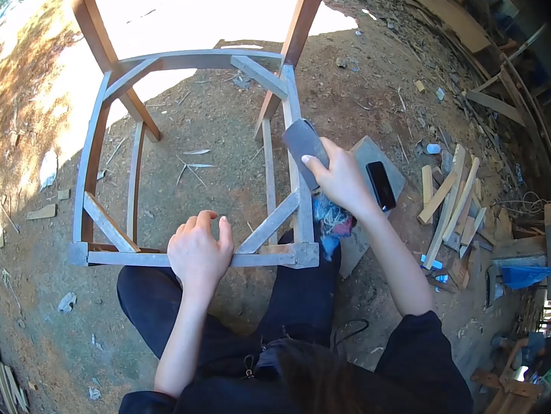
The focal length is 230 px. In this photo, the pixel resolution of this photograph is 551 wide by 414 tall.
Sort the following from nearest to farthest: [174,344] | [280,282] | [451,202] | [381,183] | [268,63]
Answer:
1. [174,344]
2. [268,63]
3. [280,282]
4. [381,183]
5. [451,202]

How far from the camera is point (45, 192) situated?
582 mm

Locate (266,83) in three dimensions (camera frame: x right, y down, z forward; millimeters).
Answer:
(-11, -236, 397)

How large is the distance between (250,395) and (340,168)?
329 mm

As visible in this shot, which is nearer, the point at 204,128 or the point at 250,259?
the point at 250,259

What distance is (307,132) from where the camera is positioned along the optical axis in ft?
1.061

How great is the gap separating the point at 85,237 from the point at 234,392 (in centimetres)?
32.6

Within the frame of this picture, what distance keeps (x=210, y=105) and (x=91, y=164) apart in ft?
2.011

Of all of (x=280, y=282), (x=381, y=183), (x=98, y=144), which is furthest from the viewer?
(x=381, y=183)

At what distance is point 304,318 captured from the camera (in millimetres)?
451

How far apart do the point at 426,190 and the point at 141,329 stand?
1248mm

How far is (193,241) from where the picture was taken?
10.78 inches

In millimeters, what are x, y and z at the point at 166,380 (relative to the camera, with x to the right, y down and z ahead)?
(-147, 252, 232)

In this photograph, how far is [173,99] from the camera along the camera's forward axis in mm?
774

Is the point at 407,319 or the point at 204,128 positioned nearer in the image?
the point at 407,319

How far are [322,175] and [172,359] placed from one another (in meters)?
0.330

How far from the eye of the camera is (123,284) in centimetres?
44.0

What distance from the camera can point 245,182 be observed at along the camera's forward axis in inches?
30.61

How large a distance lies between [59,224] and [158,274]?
1.871 feet

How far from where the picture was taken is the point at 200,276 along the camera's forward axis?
26.9 cm

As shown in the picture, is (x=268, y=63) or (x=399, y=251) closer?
(x=399, y=251)

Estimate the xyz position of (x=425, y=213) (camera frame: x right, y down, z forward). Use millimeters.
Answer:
(704, 29, 905)

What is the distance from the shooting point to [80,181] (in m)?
0.272
